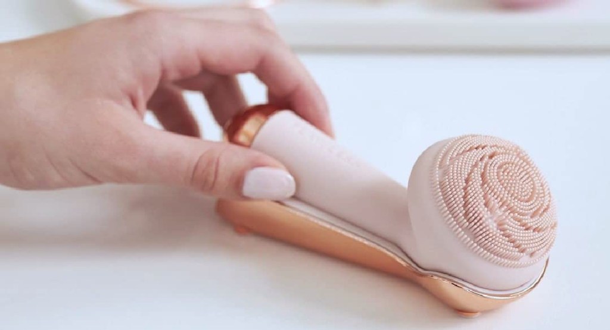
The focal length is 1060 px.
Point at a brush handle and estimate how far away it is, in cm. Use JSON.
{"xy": [335, 177], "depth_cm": 40.3}
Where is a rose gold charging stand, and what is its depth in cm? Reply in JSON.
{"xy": [351, 251], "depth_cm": 40.1}
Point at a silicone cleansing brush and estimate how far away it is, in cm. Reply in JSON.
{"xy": [413, 227], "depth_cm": 37.4}
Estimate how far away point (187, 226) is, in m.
0.428
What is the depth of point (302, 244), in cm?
41.3
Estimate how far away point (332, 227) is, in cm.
40.2
